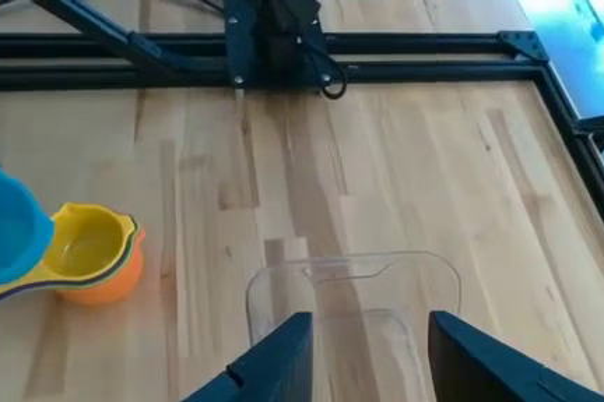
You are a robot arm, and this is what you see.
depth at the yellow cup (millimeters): 396
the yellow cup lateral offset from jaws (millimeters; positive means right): -224
